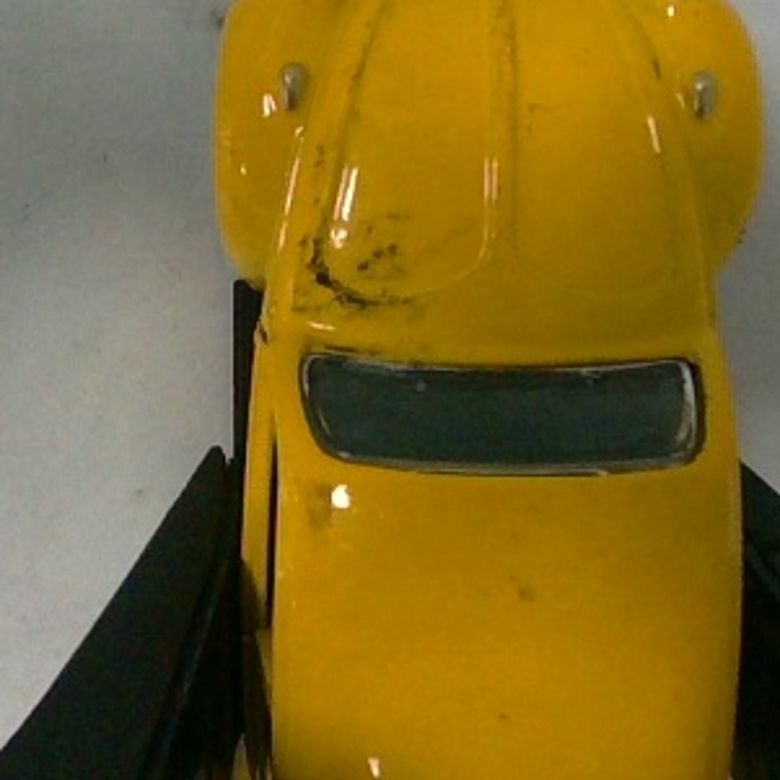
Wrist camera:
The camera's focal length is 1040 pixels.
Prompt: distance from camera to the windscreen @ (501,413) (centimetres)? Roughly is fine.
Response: 8

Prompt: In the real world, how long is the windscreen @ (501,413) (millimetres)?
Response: 29

